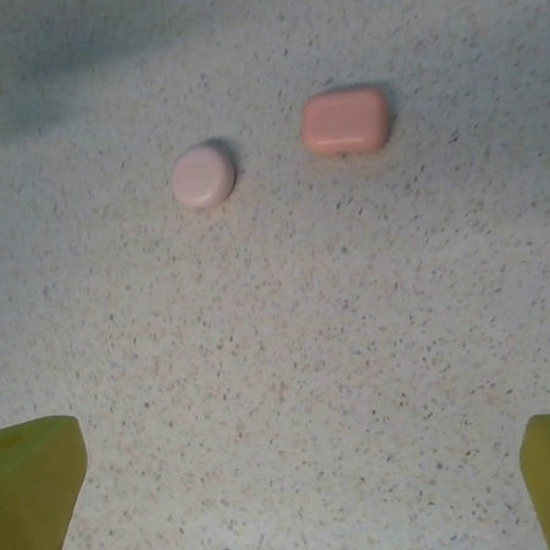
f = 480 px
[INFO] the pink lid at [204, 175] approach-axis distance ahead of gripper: 28 cm
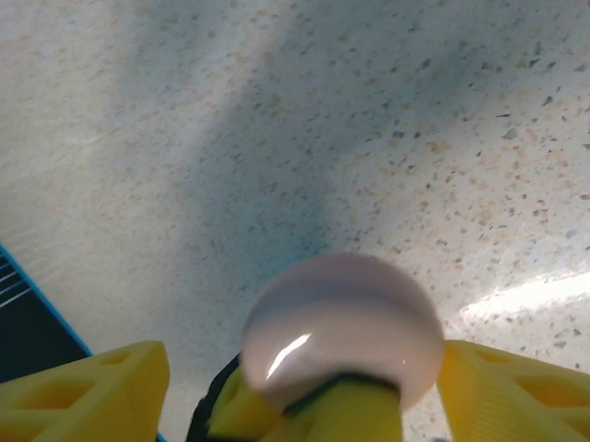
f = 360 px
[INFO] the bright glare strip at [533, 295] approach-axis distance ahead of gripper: 5 cm
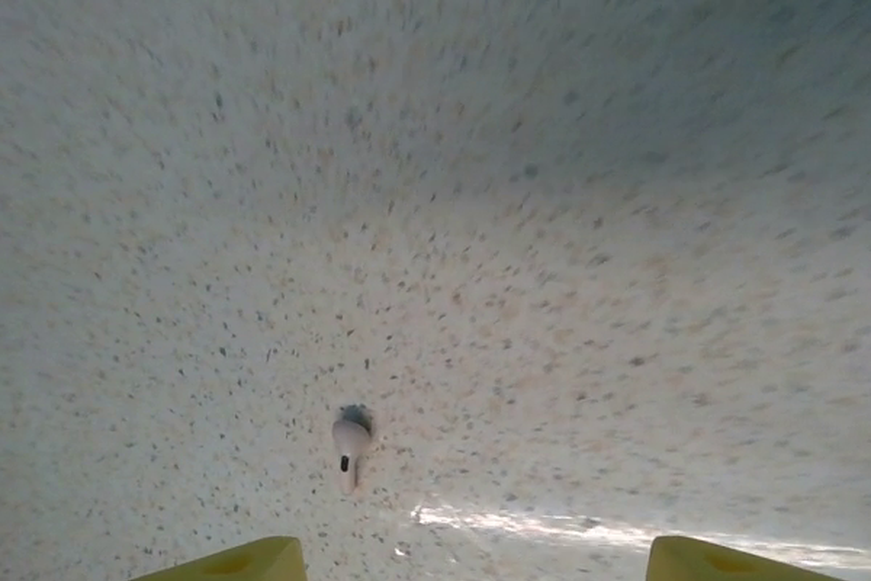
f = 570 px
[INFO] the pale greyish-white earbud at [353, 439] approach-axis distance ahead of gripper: 12 cm
